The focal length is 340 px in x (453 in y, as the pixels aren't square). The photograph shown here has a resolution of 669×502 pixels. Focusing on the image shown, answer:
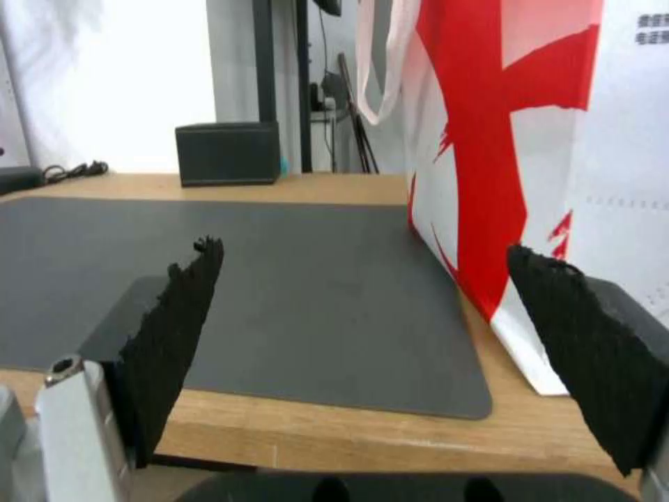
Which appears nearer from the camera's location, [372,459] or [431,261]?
[372,459]

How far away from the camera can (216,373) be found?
24.0 cm

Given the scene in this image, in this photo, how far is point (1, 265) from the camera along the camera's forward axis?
410 millimetres

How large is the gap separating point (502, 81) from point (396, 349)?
0.153 meters

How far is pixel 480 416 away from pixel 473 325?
84 mm

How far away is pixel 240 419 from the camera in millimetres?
209

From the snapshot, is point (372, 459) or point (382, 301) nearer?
point (372, 459)

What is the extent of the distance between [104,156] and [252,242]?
2.353 ft

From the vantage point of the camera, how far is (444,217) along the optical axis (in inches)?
11.32

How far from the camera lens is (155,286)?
0.095 m

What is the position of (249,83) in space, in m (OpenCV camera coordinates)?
(-0.262, -0.374, 1.010)

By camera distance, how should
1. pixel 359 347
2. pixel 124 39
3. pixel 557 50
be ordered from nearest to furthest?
pixel 557 50 < pixel 359 347 < pixel 124 39

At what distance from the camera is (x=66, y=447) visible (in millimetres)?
62

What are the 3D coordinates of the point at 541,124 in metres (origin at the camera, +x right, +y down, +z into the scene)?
(0.114, -0.053, 0.189)

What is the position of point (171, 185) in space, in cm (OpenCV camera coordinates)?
(-37.5, -11.1, 76.3)

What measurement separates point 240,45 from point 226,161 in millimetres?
366

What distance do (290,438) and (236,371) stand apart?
63 mm

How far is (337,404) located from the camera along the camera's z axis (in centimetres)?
21.4

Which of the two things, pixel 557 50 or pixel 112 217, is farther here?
pixel 112 217

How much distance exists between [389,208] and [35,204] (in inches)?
26.28

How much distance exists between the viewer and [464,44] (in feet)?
0.772

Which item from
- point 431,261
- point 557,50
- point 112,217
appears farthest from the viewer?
point 112,217

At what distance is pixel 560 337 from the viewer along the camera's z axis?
3.90 inches
